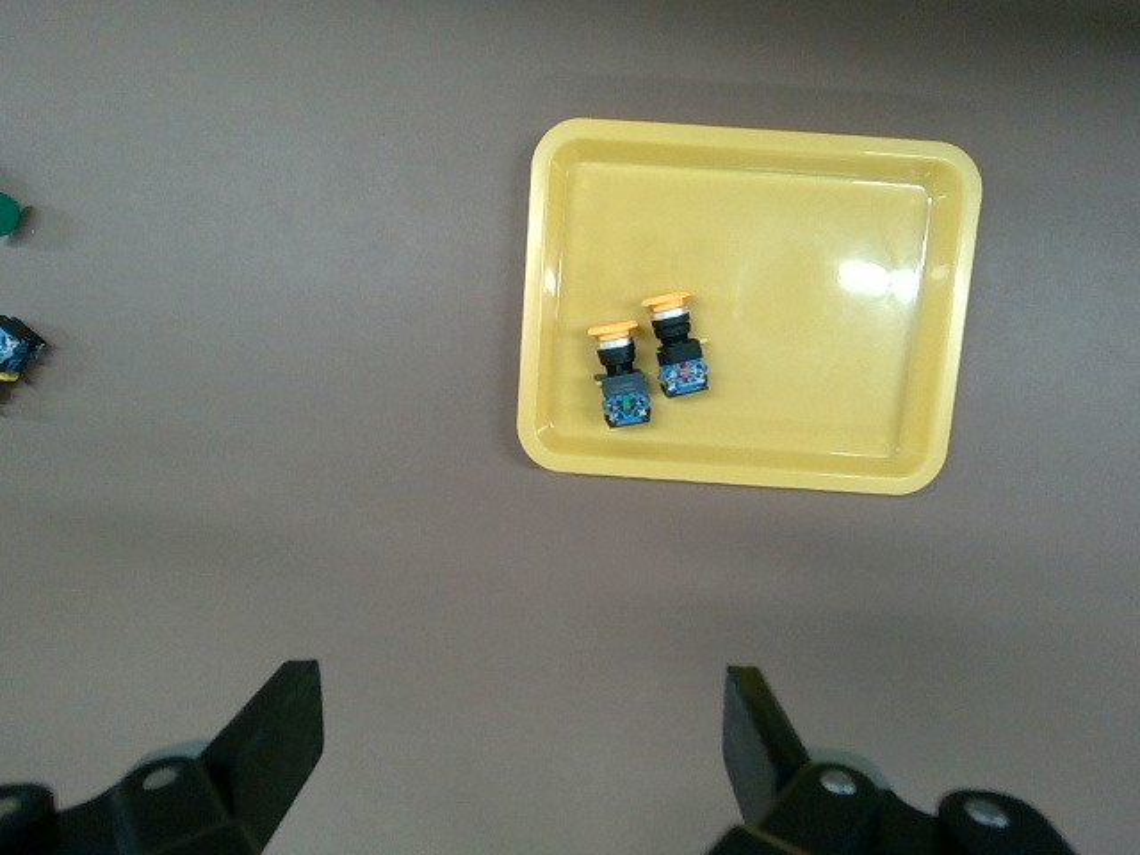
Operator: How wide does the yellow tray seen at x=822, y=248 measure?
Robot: 0.332 metres
